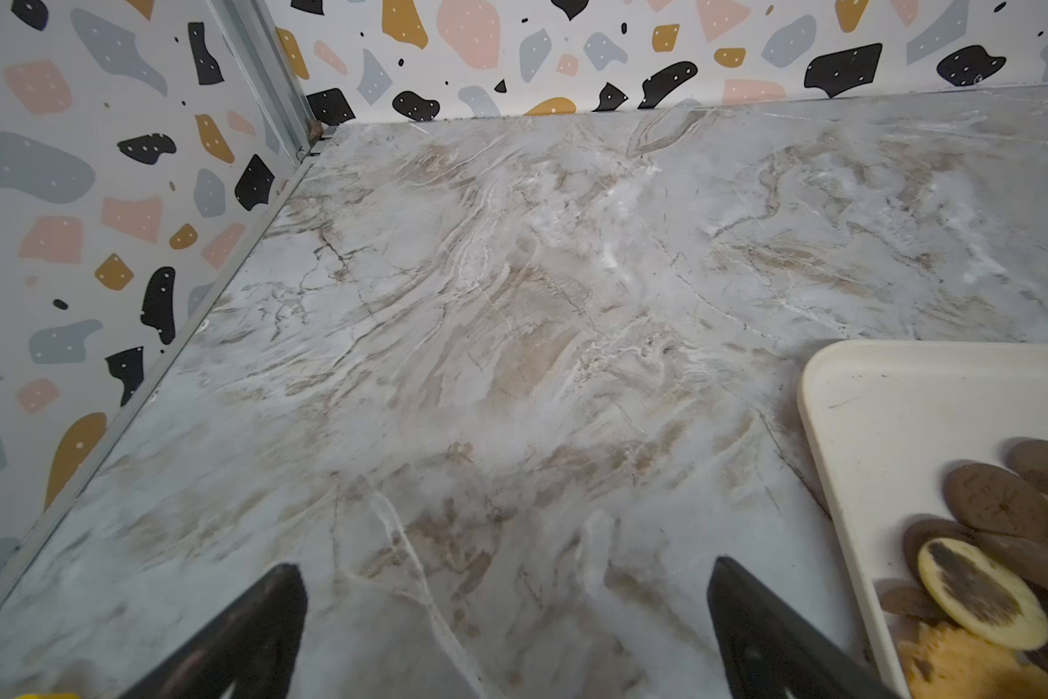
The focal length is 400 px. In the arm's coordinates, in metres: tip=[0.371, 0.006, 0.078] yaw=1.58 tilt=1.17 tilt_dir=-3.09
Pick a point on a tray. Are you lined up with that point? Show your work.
Tray: at (908, 409)
Going straight down, the gripper lands at: (527, 629)
Error right in the image ≈ 0.169 m
Error up in the image ≈ 0.071 m
Image right, in the arm's axes = (cos(yaw), sin(yaw)) = (cos(1.58), sin(1.58)) = (-0.009, 1.000)
Image up, in the arm's axes = (-sin(yaw), cos(yaw)) = (-1.000, -0.009)
Move = error right × image right + error up × image up = 0.169 × (-0.009, 1.000) + 0.071 × (-1.000, -0.009) = (-0.073, 0.168) m
Target = tip + move = (0.371, 0.006) + (-0.073, 0.168) = (0.298, 0.174) m
Distance to move = √((-0.073)² + 0.168²) = 0.183 m
Lined up (within 0.02 m)? 0.183 ≥ 0.02, so no
